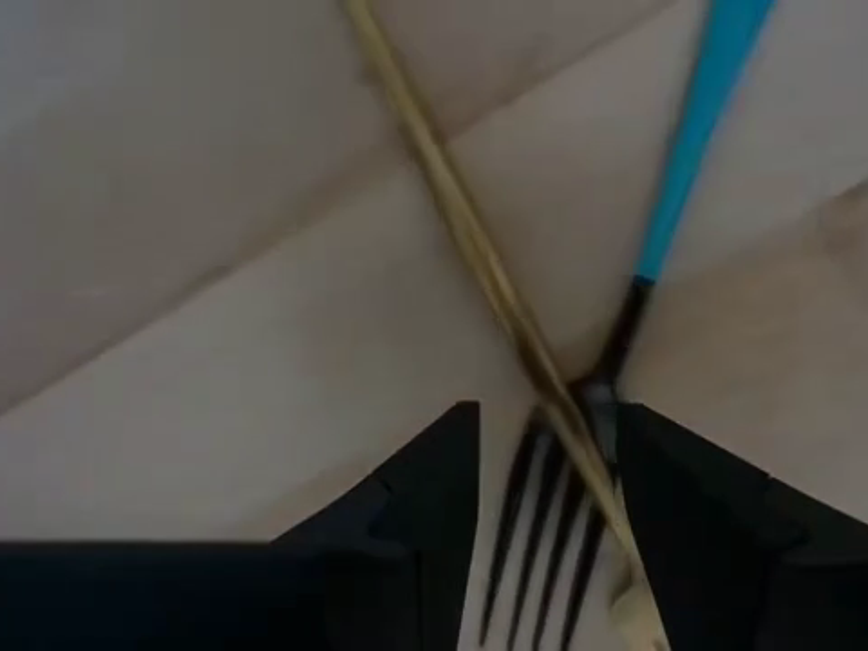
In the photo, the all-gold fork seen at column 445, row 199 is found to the left of the gripper.
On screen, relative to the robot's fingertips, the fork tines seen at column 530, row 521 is lower.
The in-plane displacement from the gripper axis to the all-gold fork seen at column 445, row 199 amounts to 2cm to the left and 4cm up.
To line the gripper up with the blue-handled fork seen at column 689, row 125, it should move 2cm to the right and 5cm up.
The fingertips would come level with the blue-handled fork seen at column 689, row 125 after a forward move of 2cm.
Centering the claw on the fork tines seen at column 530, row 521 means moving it 0cm to the left and 3cm down.
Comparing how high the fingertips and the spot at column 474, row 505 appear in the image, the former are higher.
